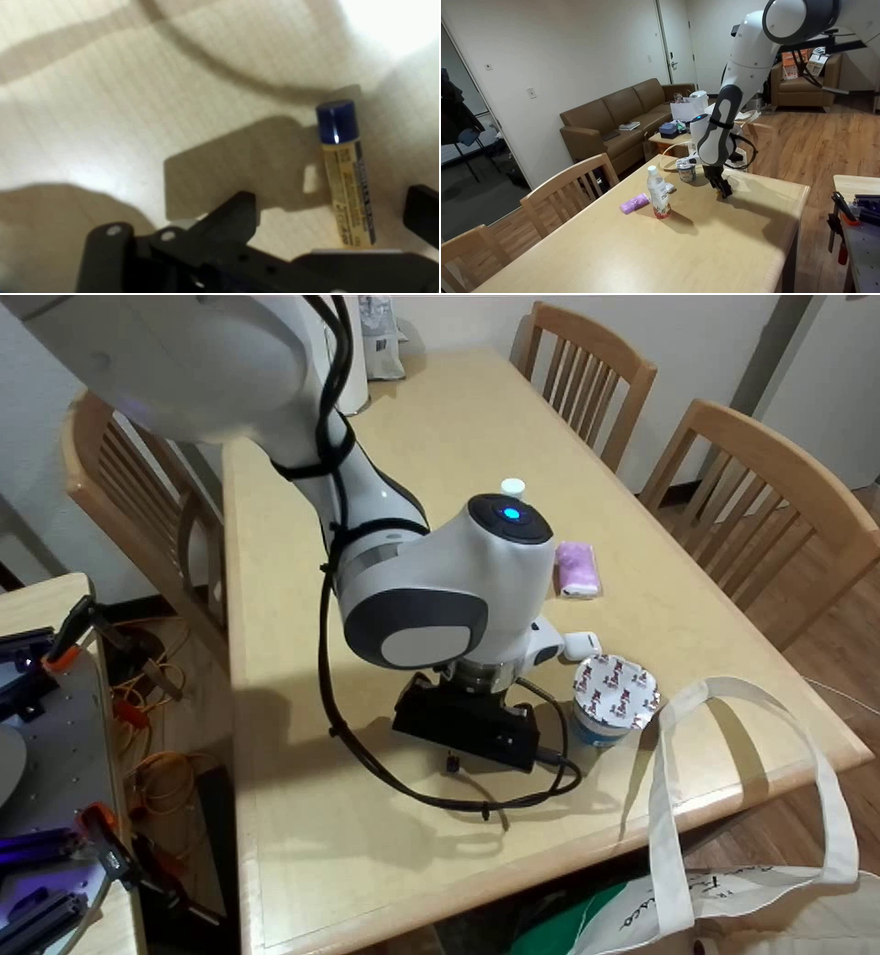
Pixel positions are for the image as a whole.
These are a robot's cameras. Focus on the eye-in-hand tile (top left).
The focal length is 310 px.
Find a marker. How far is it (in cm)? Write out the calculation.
Position in the image: (347, 190)
Edges: (327, 178), (365, 172)
Span in pixels = √((365 − 327)² + (178 − 172)²) = 38 px
Actual span ≈ 1.5 cm
Depth = focal length × actual span / span in pixels = 310 × 1.5 / 38 = 12.2 cm
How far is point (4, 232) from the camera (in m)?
0.134
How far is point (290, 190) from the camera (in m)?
0.140
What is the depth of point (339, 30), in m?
0.125
